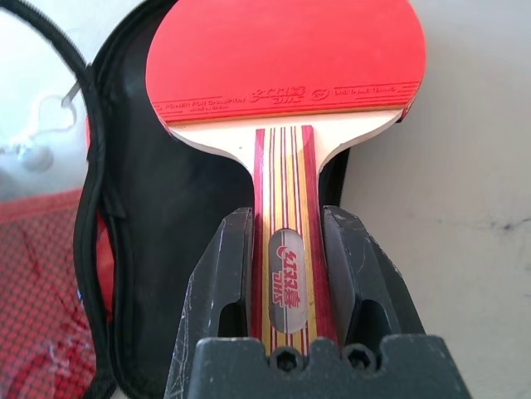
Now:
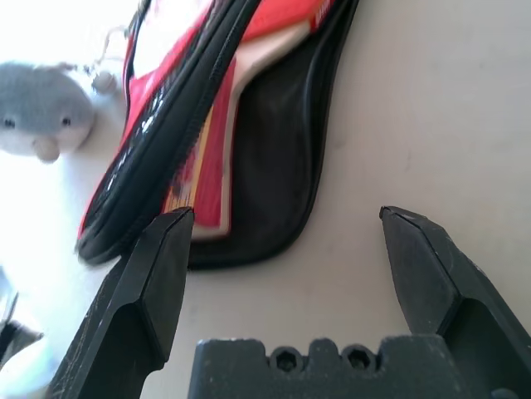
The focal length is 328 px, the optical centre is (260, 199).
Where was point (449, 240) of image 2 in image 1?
on the gripper
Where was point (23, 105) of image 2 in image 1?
out of view
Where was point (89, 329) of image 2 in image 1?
on the gripper
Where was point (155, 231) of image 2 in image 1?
on the gripper
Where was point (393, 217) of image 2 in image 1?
on the gripper
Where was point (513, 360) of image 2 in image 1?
on the gripper
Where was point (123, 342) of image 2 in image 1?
on the gripper
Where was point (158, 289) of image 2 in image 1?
on the gripper
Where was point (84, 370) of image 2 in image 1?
on the gripper
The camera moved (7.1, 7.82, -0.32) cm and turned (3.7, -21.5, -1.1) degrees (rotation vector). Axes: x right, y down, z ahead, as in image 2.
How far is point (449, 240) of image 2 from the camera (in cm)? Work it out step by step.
Same point in image 1: it moves with the camera, so can't triangulate
Estimated depth ≈ 8.9 cm
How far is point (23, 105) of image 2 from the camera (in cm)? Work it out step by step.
Same point in image 1: out of view, so can't triangulate
Estimated depth ≈ 21.4 cm
